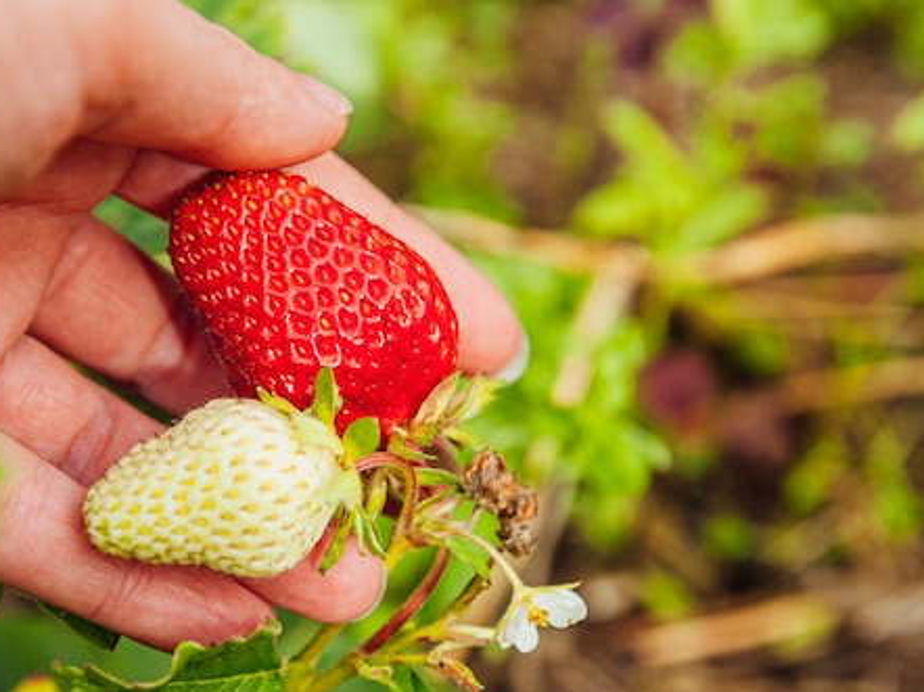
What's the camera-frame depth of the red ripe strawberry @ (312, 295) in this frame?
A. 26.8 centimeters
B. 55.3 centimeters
A. 26.8 centimeters
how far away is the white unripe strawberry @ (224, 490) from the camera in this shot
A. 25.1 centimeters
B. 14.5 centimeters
A. 25.1 centimeters
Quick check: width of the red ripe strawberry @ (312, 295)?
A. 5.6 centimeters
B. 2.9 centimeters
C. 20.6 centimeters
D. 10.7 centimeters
B. 2.9 centimeters
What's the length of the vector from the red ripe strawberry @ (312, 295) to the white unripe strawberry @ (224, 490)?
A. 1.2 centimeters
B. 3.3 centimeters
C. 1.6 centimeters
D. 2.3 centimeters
B. 3.3 centimeters
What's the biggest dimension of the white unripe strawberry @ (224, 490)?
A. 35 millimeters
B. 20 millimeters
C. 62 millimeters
A. 35 millimeters
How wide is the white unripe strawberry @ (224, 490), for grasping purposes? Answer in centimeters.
2.2 centimeters
